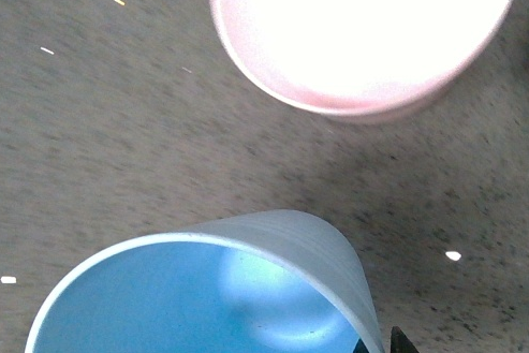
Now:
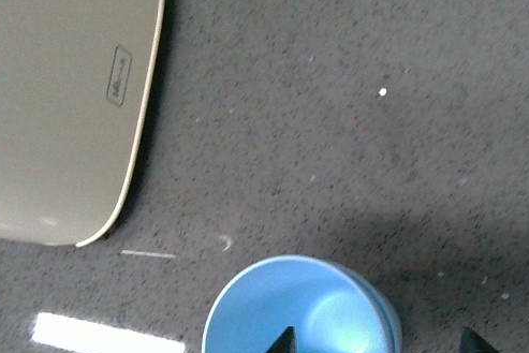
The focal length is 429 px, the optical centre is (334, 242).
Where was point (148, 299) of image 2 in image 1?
out of view
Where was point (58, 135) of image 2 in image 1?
out of view
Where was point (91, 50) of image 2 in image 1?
out of view
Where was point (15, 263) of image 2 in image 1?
out of view
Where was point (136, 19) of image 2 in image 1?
out of view
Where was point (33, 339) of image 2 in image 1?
out of view
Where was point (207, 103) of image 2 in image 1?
out of view
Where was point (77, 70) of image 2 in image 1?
out of view
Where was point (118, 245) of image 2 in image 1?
out of view
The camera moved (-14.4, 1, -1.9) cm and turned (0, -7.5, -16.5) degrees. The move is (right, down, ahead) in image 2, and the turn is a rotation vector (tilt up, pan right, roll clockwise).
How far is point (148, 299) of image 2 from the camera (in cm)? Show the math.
Match in image 1: out of view, so can't triangulate
Estimated depth ≈ 30.3 cm
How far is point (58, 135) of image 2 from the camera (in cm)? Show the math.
Match in image 1: out of view, so can't triangulate
Estimated depth ≈ 25.0 cm
